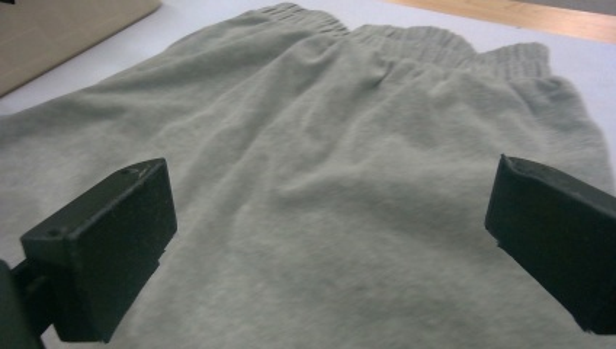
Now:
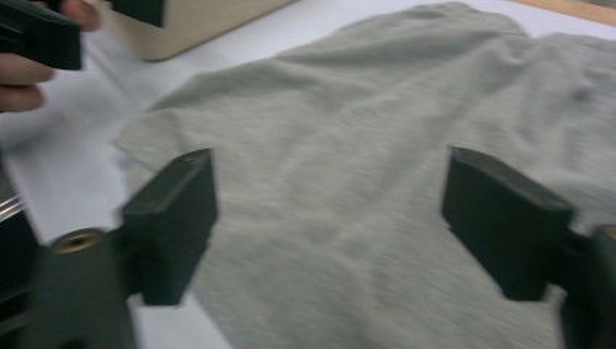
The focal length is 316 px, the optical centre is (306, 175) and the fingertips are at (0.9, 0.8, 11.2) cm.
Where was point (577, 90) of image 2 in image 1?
[365, 82]
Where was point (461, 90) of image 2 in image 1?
[259, 98]
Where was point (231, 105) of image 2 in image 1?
[37, 147]
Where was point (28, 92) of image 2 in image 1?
out of view
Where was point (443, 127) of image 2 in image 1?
[244, 137]
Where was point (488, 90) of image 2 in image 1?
[296, 92]
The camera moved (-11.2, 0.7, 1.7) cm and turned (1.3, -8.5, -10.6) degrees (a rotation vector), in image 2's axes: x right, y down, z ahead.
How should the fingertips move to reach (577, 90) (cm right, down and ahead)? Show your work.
Same point in image 1: (365, 82)
Lens distortion: small
Without the rotation = (365, 82) rotated by (-1.3, 8.5, 10.6) degrees = (431, 103)
Shift in x = 431 - 577 = -146 px
Pixels from centre = 431 - 306 = 125 px
Depth = (focal length * move right - pixels from centre * move ahead) / shift = (316 * (-11.2) - 125 * 1.7) / (-146) = (-3539.2 - 212.5) / (-146) = -3751.7 / (-146) = 25.7 cm
Right of the camera ~ 22.2 cm
Down from the camera ~ -6.9 cm
Offset = (right, down, depth) - fingertips = (22.2, -6.9, 25.7) - (0.9, 0.8, 11.2) = (21.3, -7.7, 14.5) cm
Would closing now pinch that exact spot? no
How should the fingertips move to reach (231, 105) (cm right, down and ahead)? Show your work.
Same point in image 1: (37, 147)
Lens distortion: small
Without the rotation = (37, 147) rotated by (-1.3, 8.5, 10.6) degrees = (117, 117)
Shift in x = 117 - 231 = -114 px
Pixels from centre = 117 - 306 = -189 px
Depth = (focal length * move right - pixels from centre * move ahead) / shift = (316 * (-11.2) - (-189) * 1.7) / (-114) = (-3539.2 - (-321.3)) / (-114) = -3217.9 / (-114) = 28.2 cm
Right of the camera = (x - centre x) * depth / focal length = (231 - 306) * 28.2 / 316 = -6.7 cm
Down from the camera = (y - centre y) * depth / focal length = (105 - 175) * 28.2 / 316 = -6.2 cm
Offset = (right, down, depth) - fingertips = (-6.7, -6.2, 28.2) - (0.9, 0.8, 11.2) = (-7.6, -7.0, 17.0) cm
Would closing now pinch that exact spot? no
